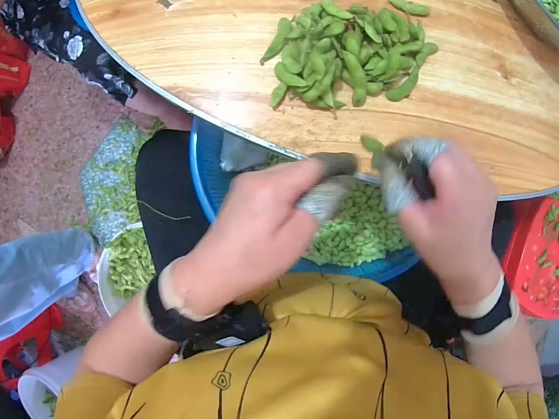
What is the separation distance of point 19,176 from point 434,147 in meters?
1.640

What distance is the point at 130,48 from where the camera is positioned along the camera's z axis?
305mm

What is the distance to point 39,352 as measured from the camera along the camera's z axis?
942 millimetres

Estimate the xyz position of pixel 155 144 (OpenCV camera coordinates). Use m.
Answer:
(-0.208, -0.112, 0.488)

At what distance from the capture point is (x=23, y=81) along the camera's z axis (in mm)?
1060

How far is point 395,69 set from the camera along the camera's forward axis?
27.0 centimetres

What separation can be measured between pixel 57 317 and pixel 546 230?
1789mm

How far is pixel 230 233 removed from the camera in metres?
0.200

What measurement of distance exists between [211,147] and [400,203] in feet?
1.107

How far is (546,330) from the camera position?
1.497m

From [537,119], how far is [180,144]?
539 millimetres

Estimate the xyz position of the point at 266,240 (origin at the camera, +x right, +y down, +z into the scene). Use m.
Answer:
(-0.008, 0.020, 0.197)

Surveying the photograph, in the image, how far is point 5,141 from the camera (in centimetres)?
106.3

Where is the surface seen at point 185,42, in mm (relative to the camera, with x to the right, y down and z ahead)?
(-103, -188, 302)

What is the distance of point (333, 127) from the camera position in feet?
0.963

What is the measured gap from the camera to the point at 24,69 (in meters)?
1.064
